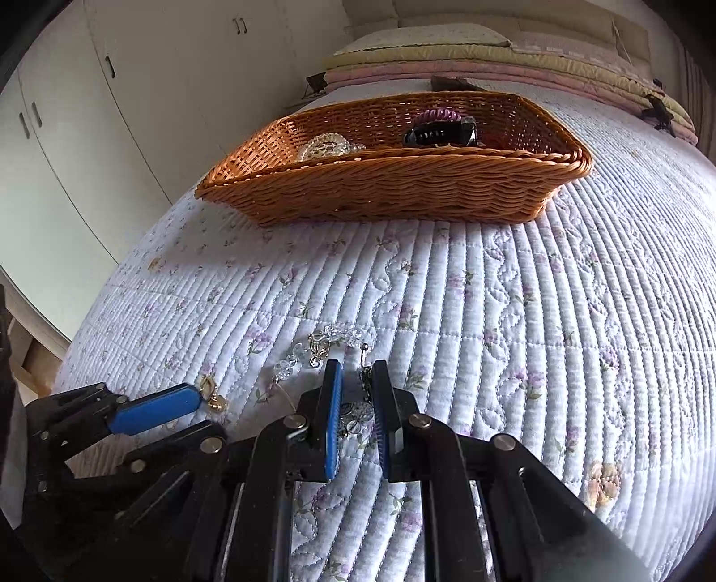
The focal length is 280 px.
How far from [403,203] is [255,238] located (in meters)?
0.130

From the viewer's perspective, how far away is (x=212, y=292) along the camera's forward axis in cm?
19.3

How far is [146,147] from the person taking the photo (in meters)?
0.743

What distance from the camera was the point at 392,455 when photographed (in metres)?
0.071

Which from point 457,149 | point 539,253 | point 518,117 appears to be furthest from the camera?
point 518,117

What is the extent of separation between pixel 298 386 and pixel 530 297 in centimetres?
13.0

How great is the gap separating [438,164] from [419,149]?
13 mm

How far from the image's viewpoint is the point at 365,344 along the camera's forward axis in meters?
0.135

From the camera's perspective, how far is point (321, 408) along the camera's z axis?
0.086m

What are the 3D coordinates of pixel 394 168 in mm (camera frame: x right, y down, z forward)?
(19, -65, 127)

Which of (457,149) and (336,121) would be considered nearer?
(457,149)

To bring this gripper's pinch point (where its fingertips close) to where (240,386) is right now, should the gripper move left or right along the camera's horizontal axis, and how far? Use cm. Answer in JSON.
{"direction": "left", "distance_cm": 6.4}

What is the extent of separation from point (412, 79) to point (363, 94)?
28.2 centimetres

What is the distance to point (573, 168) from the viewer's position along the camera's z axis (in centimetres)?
9.5

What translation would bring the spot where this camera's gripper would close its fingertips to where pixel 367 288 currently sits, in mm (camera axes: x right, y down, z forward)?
(5, -42, 28)

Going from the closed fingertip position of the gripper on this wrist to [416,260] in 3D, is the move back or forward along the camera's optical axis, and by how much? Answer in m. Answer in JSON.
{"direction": "forward", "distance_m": 0.032}

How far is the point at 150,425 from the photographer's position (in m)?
0.106

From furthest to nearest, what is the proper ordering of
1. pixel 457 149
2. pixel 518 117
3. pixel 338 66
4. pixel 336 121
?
pixel 338 66 > pixel 336 121 > pixel 518 117 > pixel 457 149

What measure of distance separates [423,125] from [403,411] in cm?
21.5

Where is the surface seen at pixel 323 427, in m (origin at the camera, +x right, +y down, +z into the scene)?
(-0.010, 0.039, 0.077)

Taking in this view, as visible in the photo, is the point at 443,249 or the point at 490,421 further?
the point at 443,249

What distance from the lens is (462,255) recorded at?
15.6 cm

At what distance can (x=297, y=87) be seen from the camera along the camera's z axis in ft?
4.860

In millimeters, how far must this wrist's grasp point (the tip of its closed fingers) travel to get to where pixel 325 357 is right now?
19

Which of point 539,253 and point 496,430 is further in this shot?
point 539,253

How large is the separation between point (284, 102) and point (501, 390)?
1937 millimetres

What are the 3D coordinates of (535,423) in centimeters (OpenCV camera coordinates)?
(7.5, 5.3, 8.9)
